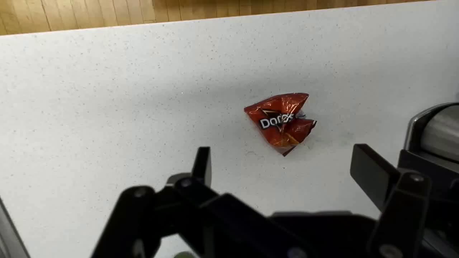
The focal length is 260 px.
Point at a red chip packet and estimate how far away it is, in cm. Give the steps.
Position in the image: (276, 115)
Endpoints: (262, 133), (306, 99)
Size in the image = sqrt((306 - 262)^2 + (133 - 99)^2) = 56 px
True size: about 11.7 cm
Depth = focal length * true size / size in the image = 260 * 11.7 / 56 = 54.3 cm
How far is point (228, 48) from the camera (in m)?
0.500
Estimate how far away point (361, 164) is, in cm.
14.8
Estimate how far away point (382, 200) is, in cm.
13.0
